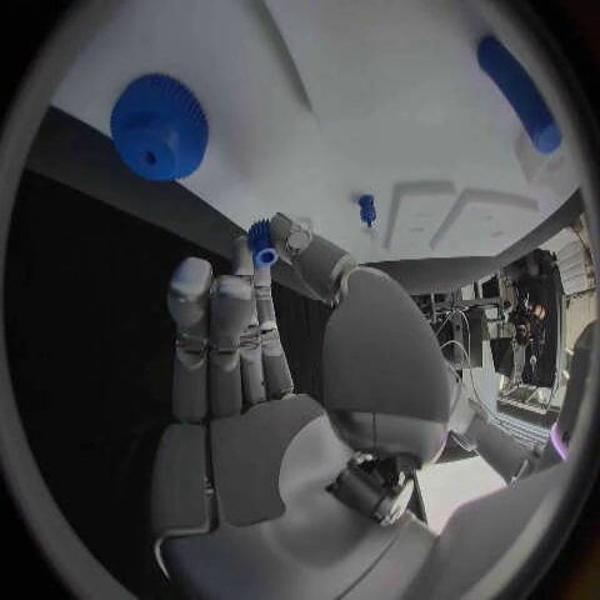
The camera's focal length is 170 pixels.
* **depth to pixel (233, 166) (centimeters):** 10.3
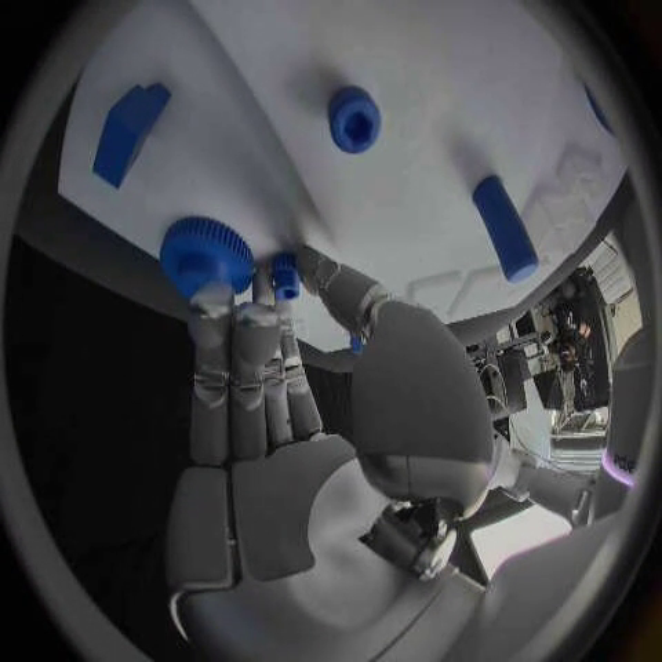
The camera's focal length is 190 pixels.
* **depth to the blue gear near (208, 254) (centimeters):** 8.7
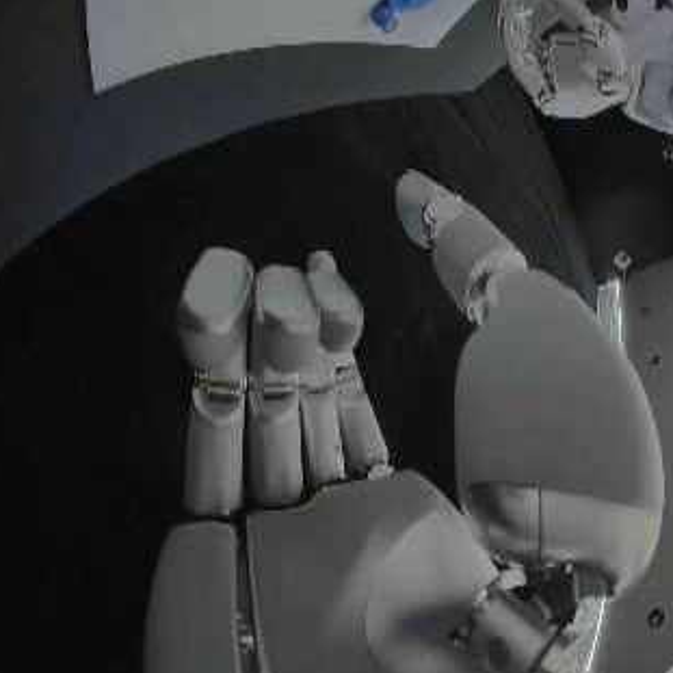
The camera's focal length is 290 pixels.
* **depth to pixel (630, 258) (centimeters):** 205.4
